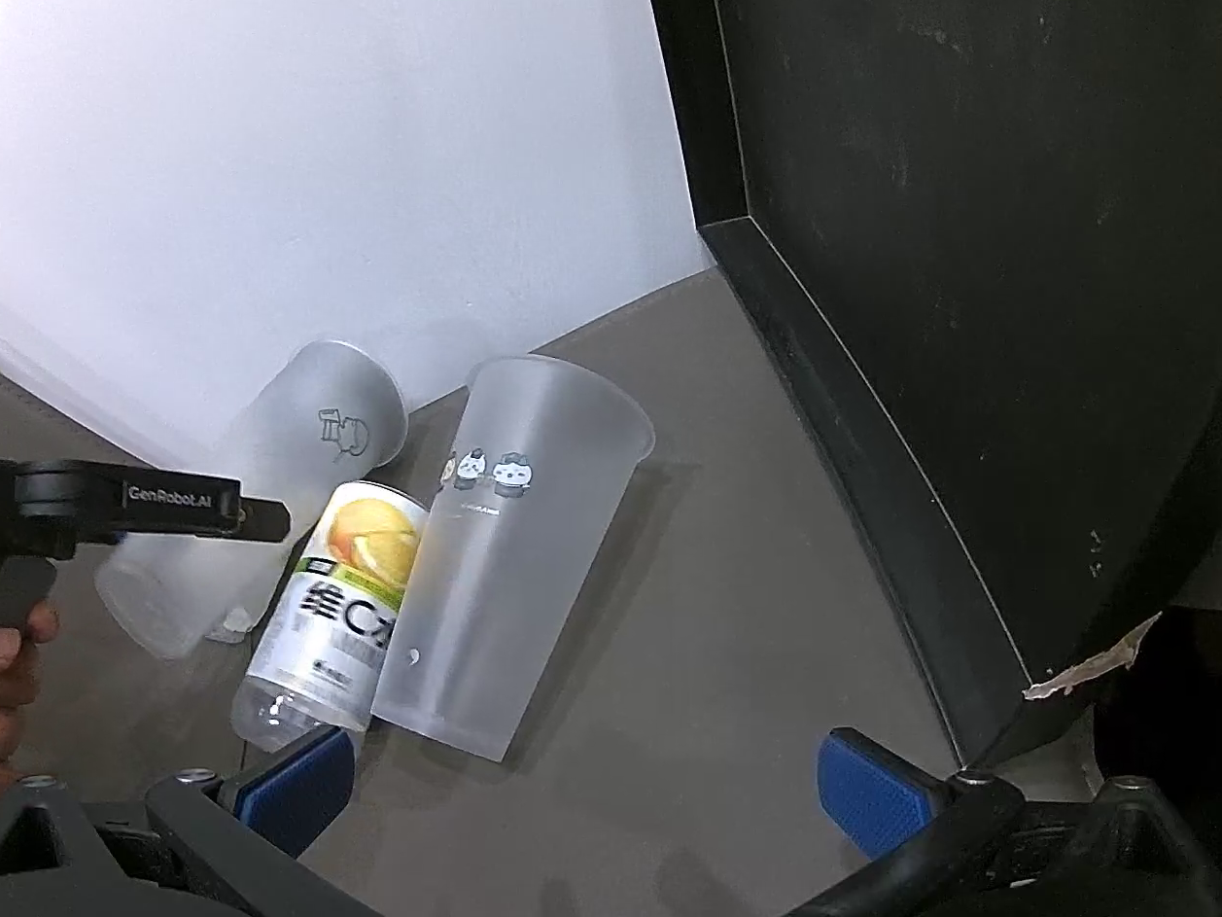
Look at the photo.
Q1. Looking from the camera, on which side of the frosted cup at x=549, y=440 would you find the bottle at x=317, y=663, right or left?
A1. left

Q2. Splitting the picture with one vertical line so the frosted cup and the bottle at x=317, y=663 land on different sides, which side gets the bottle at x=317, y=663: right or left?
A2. left

